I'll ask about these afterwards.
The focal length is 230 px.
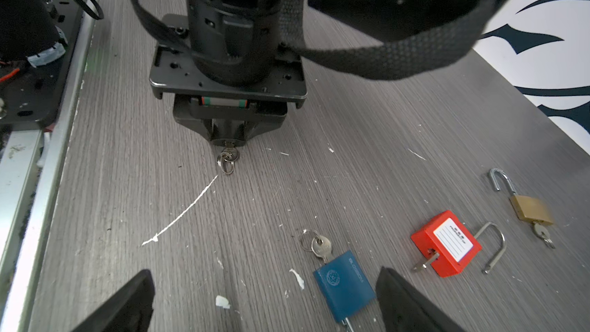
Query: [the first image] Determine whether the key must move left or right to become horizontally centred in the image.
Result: Left
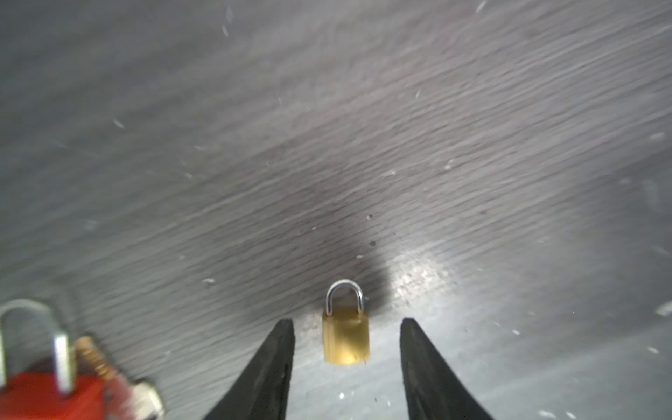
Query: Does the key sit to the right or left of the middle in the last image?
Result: Left
